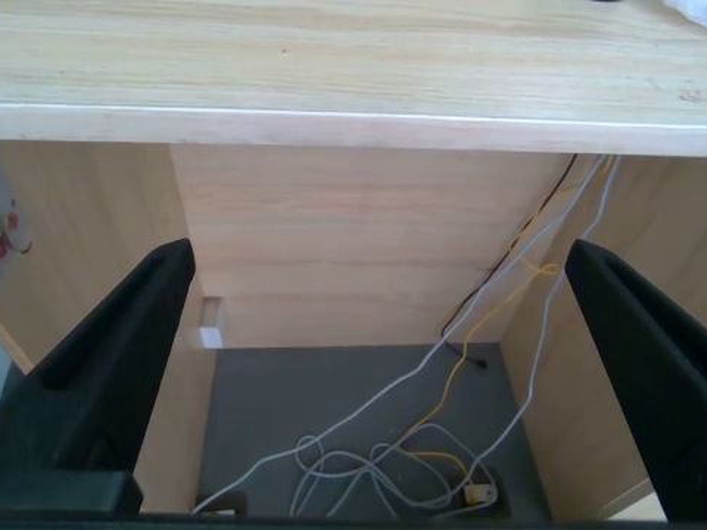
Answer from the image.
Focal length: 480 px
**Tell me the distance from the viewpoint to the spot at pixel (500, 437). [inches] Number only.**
45.9

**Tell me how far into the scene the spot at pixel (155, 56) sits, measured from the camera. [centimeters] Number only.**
22.9

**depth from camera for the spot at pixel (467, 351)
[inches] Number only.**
51.3

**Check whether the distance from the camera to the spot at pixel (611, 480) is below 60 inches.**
yes

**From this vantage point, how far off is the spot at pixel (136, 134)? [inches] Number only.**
7.7

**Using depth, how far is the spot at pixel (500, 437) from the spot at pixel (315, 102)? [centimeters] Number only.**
114.0

